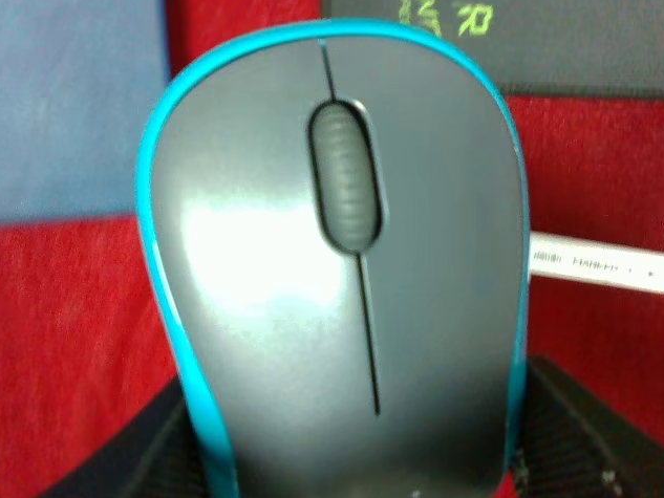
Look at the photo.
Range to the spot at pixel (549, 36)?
26.7 cm.

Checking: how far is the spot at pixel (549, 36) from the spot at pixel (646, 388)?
16.9 cm.

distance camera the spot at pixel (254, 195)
8.2 cm.

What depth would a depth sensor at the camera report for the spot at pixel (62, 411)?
26.5 cm.

